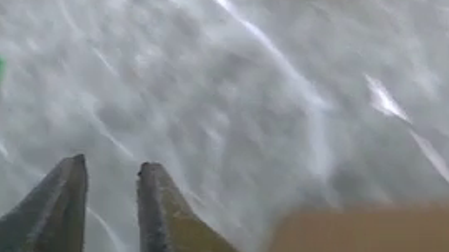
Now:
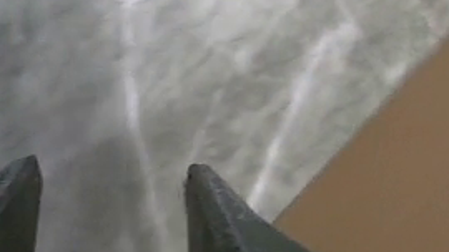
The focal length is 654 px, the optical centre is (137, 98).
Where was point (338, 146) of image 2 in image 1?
out of view
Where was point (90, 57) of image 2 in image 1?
out of view
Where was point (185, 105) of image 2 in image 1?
out of view
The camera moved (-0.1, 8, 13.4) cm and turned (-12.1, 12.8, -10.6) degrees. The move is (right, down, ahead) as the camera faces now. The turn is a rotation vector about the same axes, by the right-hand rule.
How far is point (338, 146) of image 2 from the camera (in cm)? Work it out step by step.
Same point in image 1: out of view, so can't triangulate
Estimated depth ≈ 23.7 cm
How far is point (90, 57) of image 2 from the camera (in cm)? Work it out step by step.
Same point in image 1: out of view, so can't triangulate
Estimated depth ≈ 19.6 cm
